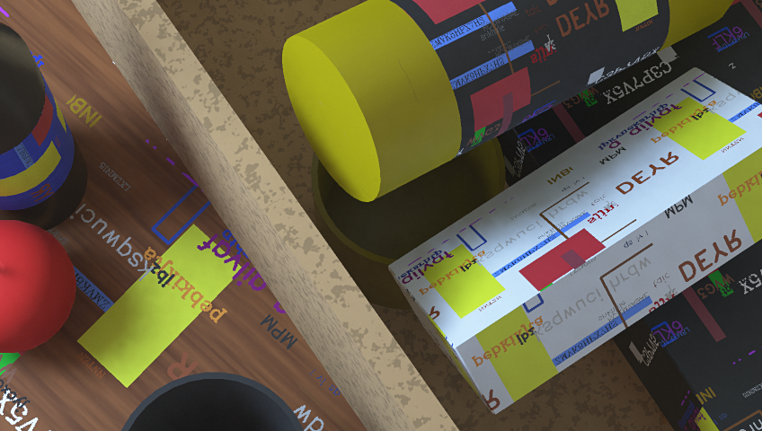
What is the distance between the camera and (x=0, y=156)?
29.59 inches

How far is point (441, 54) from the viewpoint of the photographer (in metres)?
0.670

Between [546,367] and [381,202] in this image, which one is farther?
[381,202]

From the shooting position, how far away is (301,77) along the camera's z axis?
2.293 ft

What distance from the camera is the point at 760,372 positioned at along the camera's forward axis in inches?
28.76

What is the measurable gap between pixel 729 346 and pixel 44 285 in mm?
321

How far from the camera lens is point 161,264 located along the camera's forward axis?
2.800ft

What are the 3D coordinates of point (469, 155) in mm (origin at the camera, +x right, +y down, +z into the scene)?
(45, -30, 841)

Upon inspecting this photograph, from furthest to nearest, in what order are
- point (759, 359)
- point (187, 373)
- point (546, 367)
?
point (187, 373) → point (759, 359) → point (546, 367)

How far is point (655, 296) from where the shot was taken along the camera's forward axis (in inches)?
27.25

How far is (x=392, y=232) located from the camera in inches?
33.52

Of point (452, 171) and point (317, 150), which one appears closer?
point (317, 150)

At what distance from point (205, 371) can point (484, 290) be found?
0.652 feet

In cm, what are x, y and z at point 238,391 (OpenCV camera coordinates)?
(-6.5, 8.0, 76.0)

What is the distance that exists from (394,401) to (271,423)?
0.414 feet

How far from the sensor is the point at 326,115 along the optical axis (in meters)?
0.693

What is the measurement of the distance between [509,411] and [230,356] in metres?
0.143

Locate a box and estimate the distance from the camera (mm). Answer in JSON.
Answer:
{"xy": [592, 238], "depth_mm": 688}
